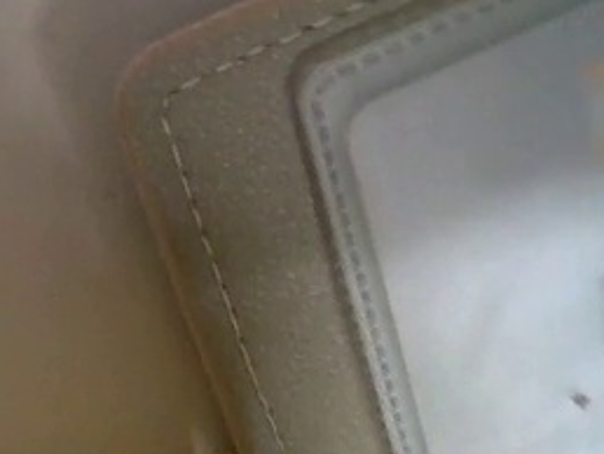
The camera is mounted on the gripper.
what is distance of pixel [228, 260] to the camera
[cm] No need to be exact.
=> 8
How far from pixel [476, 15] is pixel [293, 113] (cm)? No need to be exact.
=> 2
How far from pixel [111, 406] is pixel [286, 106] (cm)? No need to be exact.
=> 3
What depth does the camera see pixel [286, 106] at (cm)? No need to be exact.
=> 8
